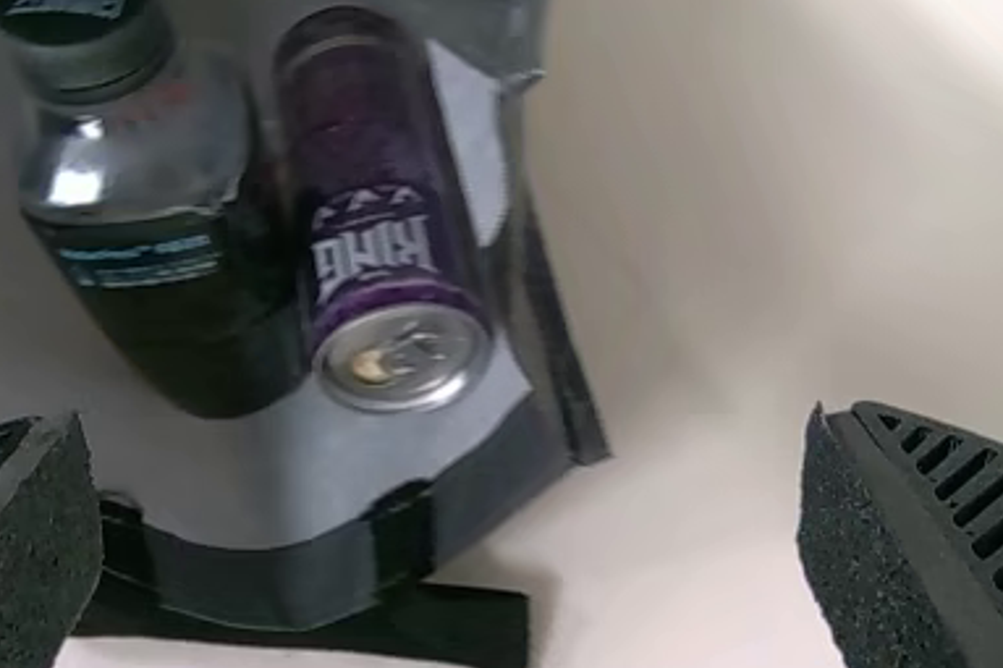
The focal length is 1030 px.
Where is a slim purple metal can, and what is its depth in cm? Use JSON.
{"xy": [391, 268], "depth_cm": 31.2}
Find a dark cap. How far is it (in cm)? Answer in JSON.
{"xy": [82, 17], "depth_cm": 26.1}
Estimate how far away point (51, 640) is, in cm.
10.4
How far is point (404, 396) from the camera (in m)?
0.342
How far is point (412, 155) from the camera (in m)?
0.345
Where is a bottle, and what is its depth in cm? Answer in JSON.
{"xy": [145, 187], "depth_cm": 28.3}
